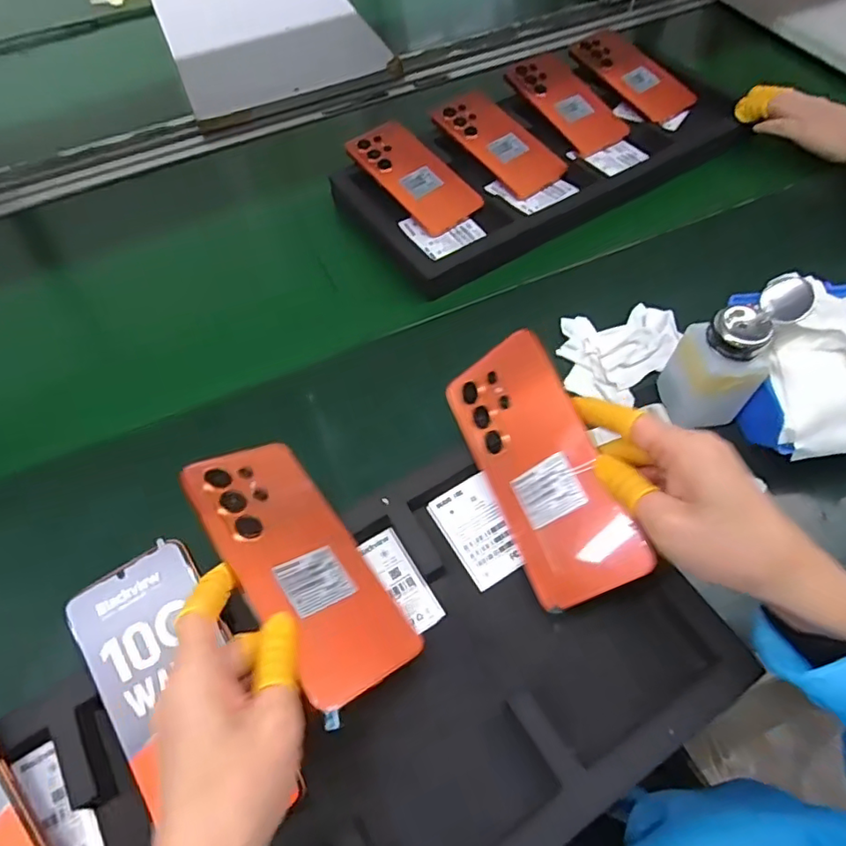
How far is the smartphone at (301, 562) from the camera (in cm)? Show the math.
Edges: (219, 455), (372, 688)
True size across the line of sight: about 16.8 cm
Size in pixels = sqrt((372 - 219)^2 + (688 - 455)^2) = 279 px
Focal length: about 570 px
Distance = focal length * true size / size in pixels = 570 * 16.8 / 279 = 34.3 cm
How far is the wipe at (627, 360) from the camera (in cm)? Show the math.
Edges: (555, 350), (674, 349)
True size across the line of sight: about 10.8 cm
Size in pixels = sqrt((674 - 555)^2 + (350 - 349)^2) = 119 px
Distance = focal length * true size / size in pixels = 570 * 10.8 / 119 = 51.7 cm
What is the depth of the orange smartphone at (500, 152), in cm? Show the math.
Edges: (452, 100), (547, 187)
True size across the line of sight: about 15.2 cm
Size in pixels = sqrt((547 - 452)^2 + (187 - 100)^2) = 129 px
Distance = focal length * true size / size in pixels = 570 * 15.2 / 129 = 67.2 cm
